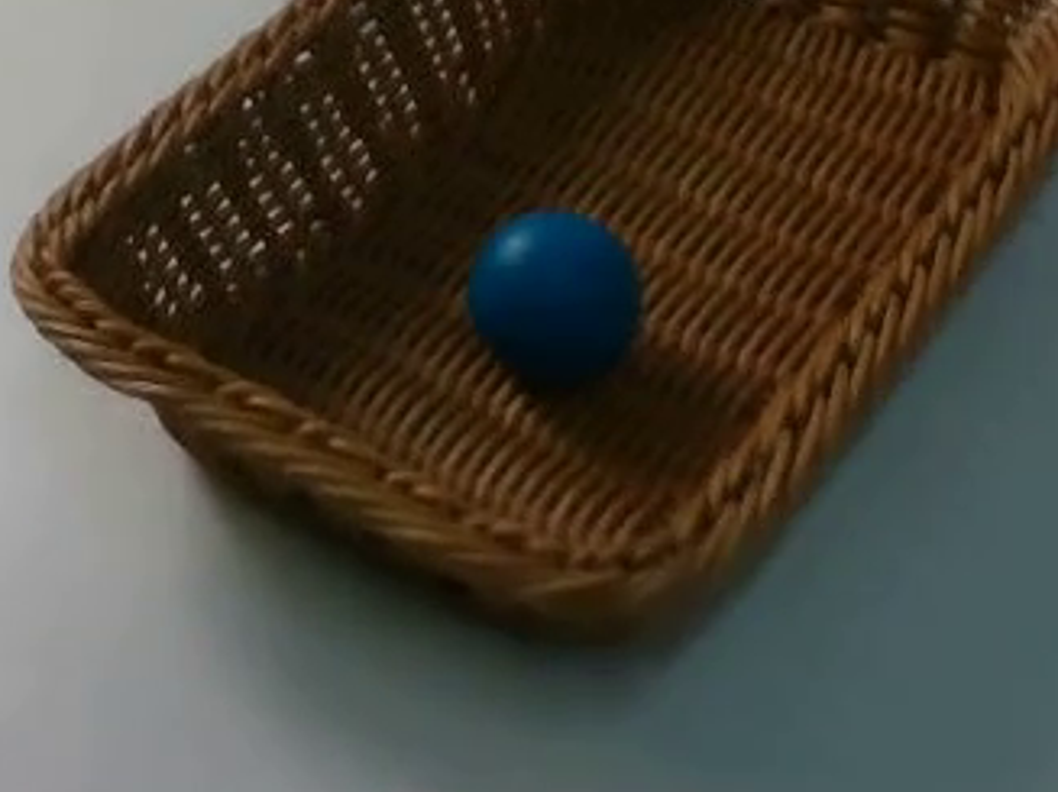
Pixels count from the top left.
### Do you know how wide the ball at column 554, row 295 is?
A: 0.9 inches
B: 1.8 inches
B: 1.8 inches

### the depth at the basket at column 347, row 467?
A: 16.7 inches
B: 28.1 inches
A: 16.7 inches

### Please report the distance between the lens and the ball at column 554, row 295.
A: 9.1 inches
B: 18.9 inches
B: 18.9 inches

